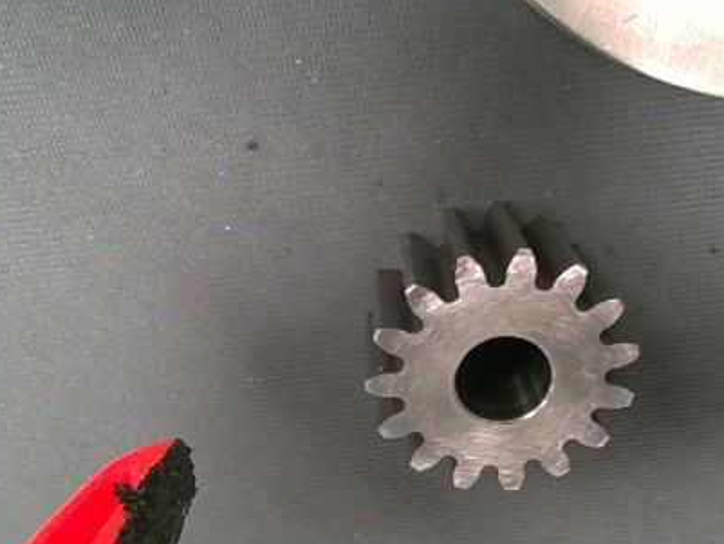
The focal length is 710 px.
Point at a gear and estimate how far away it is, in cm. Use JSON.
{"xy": [470, 396], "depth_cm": 11.0}
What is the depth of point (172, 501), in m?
0.092
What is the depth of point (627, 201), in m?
0.121
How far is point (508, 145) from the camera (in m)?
0.116
